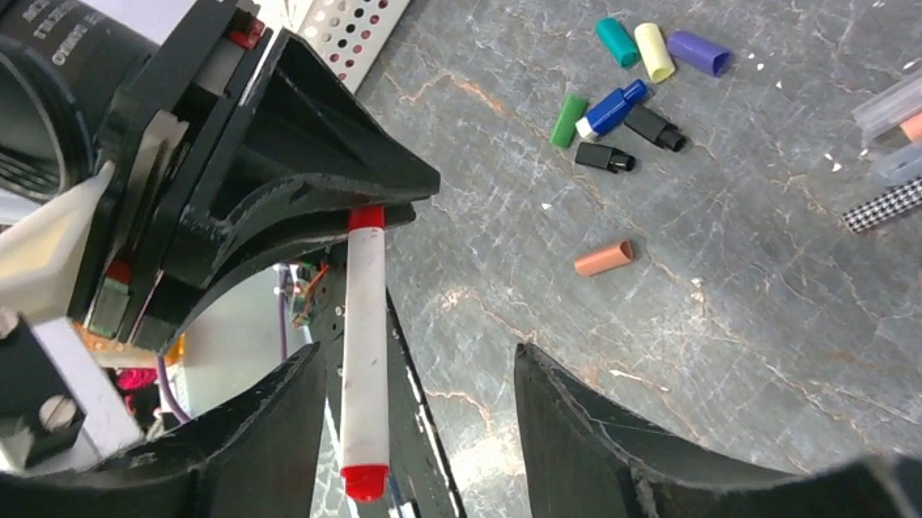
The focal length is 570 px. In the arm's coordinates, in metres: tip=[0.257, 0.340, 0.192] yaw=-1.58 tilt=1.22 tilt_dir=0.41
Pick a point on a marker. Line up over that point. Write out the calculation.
Marker: pixel (365, 414)
Spot straight below the gripper: (707, 362)
Gap right in the image ≈ -0.016 m
Gap up in the image ≈ -0.016 m
Image right, in the arm's axes = (cos(yaw), sin(yaw)) = (cos(-1.58), sin(-1.58)) = (-0.009, -1.000)
Image up, in the arm's axes = (-sin(yaw), cos(yaw)) = (1.000, -0.009)
Move = gap right × image right + gap up × image up = -0.016 × (-0.009, -1.000) + (-0.016) × (1.000, -0.009) = (-0.016, 0.016) m
Target = tip + move = (0.257, 0.340) + (-0.016, 0.016) = (0.241, 0.356) m
Distance to move = √((-0.016)² + 0.016²) = 0.023 m
Lined up before the move (within 0.02 m)? 0.023 ≥ 0.02, so no
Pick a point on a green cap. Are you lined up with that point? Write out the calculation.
Green cap: pixel (573, 109)
Spot straight below the gripper: (707, 362)
Gap right in the image ≈ -0.061 m
Gap up in the image ≈ 0.147 m
Image right, in the arm's axes = (cos(yaw), sin(yaw)) = (cos(-1.58), sin(-1.58)) = (-0.009, -1.000)
Image up, in the arm's axes = (-sin(yaw), cos(yaw)) = (1.000, -0.009)
Move = gap right × image right + gap up × image up = -0.061 × (-0.009, -1.000) + 0.147 × (1.000, -0.009) = (0.148, 0.060) m
Target = tip + move = (0.257, 0.340) + (0.148, 0.060) = (0.405, 0.400) m
Distance to move = √(0.148² + 0.060²) = 0.160 m
Lined up (within 0.02 m)? 0.160 ≥ 0.02, so no
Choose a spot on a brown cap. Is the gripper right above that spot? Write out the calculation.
Brown cap: pixel (611, 257)
Spot straight below the gripper: (707, 362)
Gap right in the image ≈ -0.043 m
Gap up in the image ≈ 0.057 m
Image right, in the arm's axes = (cos(yaw), sin(yaw)) = (cos(-1.58), sin(-1.58)) = (-0.009, -1.000)
Image up, in the arm's axes = (-sin(yaw), cos(yaw)) = (1.000, -0.009)
Move = gap right × image right + gap up × image up = -0.043 × (-0.009, -1.000) + 0.057 × (1.000, -0.009) = (0.057, 0.042) m
Target = tip + move = (0.257, 0.340) + (0.057, 0.042) = (0.314, 0.382) m
Distance to move = √(0.057² + 0.042²) = 0.071 m
Lined up (within 0.02 m)? 0.071 ≥ 0.02, so no
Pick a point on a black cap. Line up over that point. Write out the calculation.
Black cap: pixel (603, 157)
Spot straight below the gripper: (707, 362)
Gap right in the image ≈ -0.042 m
Gap up in the image ≈ 0.112 m
Image right, in the arm's axes = (cos(yaw), sin(yaw)) = (cos(-1.58), sin(-1.58)) = (-0.009, -1.000)
Image up, in the arm's axes = (-sin(yaw), cos(yaw)) = (1.000, -0.009)
Move = gap right × image right + gap up × image up = -0.042 × (-0.009, -1.000) + 0.112 × (1.000, -0.009) = (0.112, 0.041) m
Target = tip + move = (0.257, 0.340) + (0.112, 0.041) = (0.369, 0.381) m
Distance to move = √(0.112² + 0.041²) = 0.119 m
Lined up before the move (within 0.02 m)? 0.119 ≥ 0.02, so no
